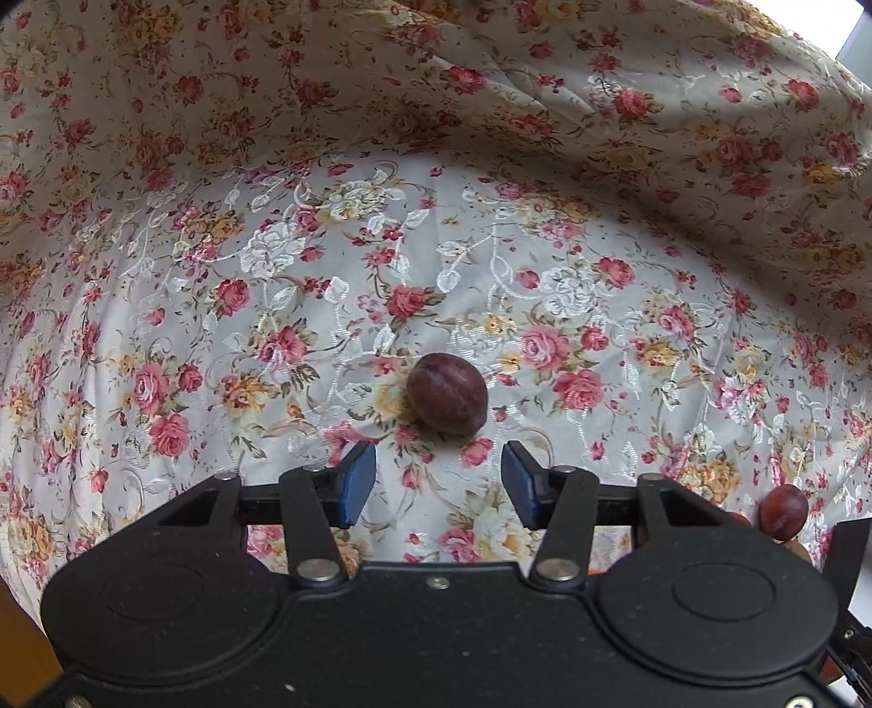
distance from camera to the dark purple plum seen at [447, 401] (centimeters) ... 17.8
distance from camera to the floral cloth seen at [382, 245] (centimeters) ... 23.8
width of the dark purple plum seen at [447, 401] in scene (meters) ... 0.039
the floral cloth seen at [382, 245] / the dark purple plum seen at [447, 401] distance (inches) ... 4.4
